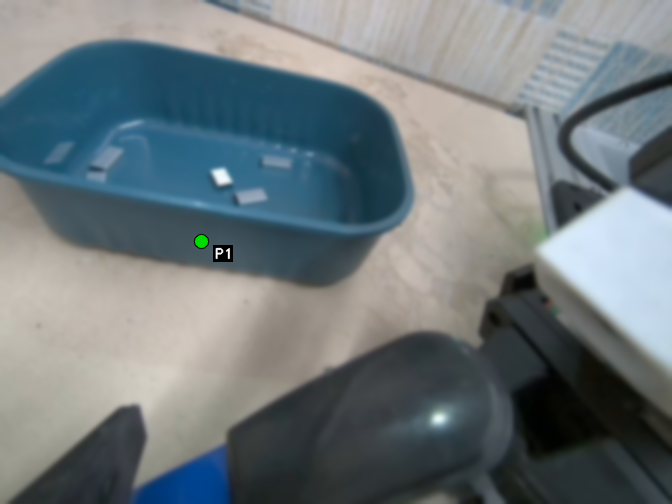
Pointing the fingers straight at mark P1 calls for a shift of 2.0 inches to the left and 0.2 inches up.
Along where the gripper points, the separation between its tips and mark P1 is 4.1 inches.
